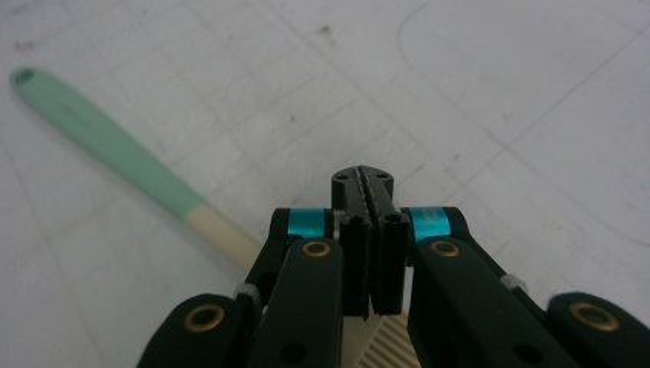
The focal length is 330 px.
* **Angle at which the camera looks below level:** 65 degrees
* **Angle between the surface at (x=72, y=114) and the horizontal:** 0 degrees
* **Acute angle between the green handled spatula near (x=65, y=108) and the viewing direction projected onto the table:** 54 degrees
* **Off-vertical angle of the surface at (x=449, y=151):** 90 degrees
